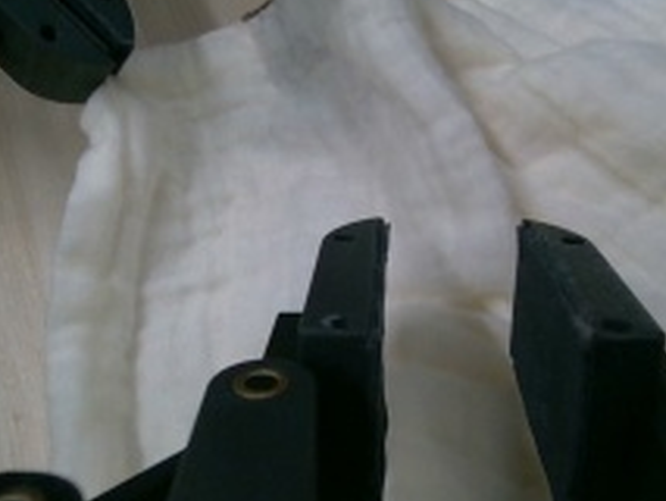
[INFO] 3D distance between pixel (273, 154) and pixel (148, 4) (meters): 0.069
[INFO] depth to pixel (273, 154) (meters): 0.157
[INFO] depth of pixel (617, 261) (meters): 0.127
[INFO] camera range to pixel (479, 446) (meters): 0.117
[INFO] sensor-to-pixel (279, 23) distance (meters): 0.168
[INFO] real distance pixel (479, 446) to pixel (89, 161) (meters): 0.096
